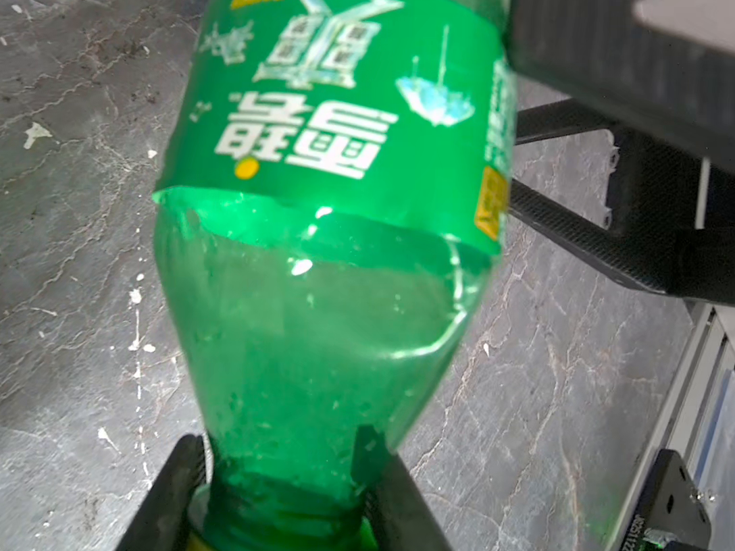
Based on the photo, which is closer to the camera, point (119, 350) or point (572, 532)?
point (119, 350)

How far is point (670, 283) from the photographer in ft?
0.513

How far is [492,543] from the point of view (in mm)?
296

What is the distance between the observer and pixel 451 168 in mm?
63

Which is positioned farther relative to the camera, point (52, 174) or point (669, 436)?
point (669, 436)

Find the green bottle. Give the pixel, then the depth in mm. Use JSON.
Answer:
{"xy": [338, 117], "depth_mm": 59}

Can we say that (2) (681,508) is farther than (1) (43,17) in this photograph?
Yes

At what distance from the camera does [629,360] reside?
1.451ft

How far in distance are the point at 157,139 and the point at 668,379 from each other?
1.589ft

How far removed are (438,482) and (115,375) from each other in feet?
0.596

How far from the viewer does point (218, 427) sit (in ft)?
0.222

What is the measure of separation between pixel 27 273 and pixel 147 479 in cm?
8.6

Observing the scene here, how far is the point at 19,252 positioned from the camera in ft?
0.487

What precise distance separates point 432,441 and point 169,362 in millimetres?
156

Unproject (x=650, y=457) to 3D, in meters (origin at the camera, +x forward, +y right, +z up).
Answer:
(0.435, 0.218, -0.130)

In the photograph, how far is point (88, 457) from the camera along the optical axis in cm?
15.9

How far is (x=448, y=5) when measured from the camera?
0.214 ft

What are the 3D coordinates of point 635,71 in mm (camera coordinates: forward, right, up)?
(70, 38, 28)
